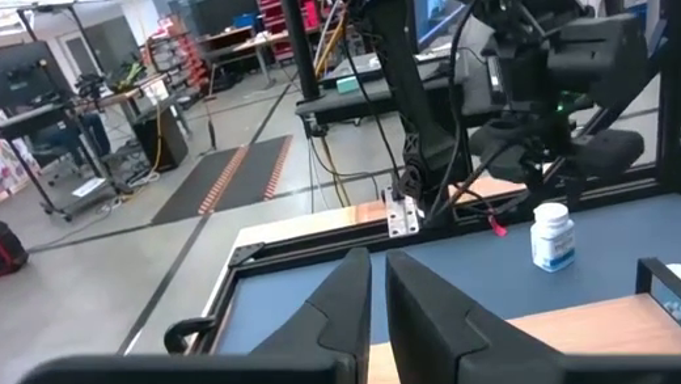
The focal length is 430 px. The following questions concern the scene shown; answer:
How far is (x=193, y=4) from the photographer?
4839mm

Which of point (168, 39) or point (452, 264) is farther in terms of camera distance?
point (168, 39)

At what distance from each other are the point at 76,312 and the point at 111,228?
1.04m

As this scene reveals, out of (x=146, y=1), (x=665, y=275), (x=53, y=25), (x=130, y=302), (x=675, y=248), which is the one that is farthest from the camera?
(x=146, y=1)

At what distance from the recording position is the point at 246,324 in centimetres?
63.9

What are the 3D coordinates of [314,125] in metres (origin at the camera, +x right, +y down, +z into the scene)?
(-0.074, -0.192, 1.219)

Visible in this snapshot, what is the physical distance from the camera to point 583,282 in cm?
53.7

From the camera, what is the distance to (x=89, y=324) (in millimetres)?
2233

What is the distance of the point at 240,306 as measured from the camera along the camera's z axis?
0.68 meters

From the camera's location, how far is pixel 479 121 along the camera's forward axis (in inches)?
40.68

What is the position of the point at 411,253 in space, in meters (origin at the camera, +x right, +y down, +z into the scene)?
(0.115, 0.099, 0.684)

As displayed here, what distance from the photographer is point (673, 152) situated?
2.027ft

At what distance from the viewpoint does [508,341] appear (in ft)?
0.20

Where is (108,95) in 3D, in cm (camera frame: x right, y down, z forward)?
(-226.3, -94.3, 408.7)

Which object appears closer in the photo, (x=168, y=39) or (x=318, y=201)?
(x=318, y=201)

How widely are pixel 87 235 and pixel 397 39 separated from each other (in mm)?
3415

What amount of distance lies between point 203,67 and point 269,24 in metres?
0.94

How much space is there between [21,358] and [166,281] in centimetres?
77.0

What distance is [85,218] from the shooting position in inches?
142.52

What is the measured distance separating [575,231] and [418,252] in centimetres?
23.4

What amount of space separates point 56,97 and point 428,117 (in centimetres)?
382.7

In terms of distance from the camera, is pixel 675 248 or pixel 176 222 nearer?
pixel 675 248

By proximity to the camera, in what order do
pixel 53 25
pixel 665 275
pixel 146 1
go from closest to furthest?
pixel 665 275 → pixel 53 25 → pixel 146 1
